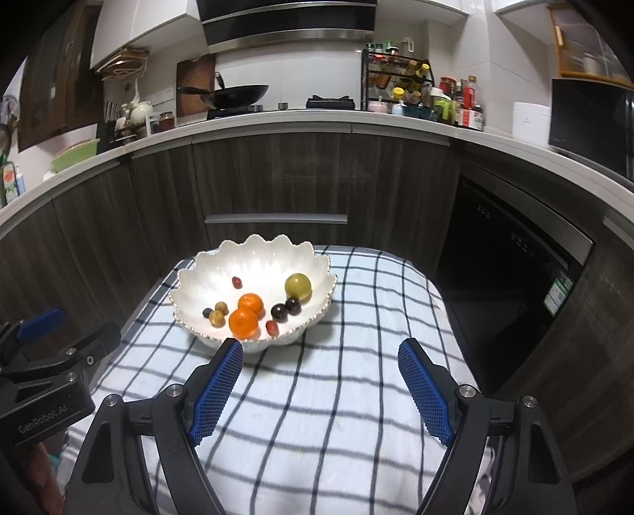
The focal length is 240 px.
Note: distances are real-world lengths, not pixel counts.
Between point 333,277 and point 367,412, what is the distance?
0.213 m

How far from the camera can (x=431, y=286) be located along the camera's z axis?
0.477 meters

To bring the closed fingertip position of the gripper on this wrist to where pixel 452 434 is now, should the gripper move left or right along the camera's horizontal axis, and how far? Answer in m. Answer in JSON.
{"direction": "right", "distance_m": 0.039}

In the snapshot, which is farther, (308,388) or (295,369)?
(295,369)

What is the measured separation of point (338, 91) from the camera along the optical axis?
102.4 centimetres

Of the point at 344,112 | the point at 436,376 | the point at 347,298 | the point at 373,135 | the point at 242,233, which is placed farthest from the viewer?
the point at 242,233

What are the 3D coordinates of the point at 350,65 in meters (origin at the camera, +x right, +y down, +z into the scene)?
(0.160, -1.090, 0.923)

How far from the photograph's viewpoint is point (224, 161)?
2.547 ft

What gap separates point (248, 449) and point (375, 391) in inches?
6.99

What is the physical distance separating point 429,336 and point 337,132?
0.677m

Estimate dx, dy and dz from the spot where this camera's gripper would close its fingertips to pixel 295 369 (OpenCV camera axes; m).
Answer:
(-0.037, 0.098, 0.195)

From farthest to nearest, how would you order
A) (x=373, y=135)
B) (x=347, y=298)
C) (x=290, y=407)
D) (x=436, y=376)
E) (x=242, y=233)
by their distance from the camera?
(x=242, y=233) > (x=373, y=135) > (x=347, y=298) > (x=290, y=407) > (x=436, y=376)

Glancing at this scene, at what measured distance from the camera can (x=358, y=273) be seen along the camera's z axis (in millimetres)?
505

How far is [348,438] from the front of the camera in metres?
0.238

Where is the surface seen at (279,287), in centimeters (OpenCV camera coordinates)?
(-7.9, 2.6, 46.6)

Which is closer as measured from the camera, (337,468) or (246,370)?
(337,468)

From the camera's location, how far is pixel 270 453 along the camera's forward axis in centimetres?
22.1

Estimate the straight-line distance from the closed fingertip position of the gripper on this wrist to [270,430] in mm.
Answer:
201

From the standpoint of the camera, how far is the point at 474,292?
2.164 feet

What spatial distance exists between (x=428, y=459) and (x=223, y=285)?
44.9cm

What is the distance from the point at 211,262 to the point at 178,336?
0.542 feet

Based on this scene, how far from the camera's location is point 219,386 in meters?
0.083

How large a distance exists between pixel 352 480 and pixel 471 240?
0.737 metres

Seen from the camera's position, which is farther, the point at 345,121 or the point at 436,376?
the point at 345,121

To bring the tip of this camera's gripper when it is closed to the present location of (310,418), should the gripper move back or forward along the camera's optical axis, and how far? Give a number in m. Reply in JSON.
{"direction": "forward", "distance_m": 0.134}

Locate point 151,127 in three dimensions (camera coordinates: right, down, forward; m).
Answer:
(-0.987, -0.859, 0.980)

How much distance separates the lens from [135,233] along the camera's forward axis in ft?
2.930
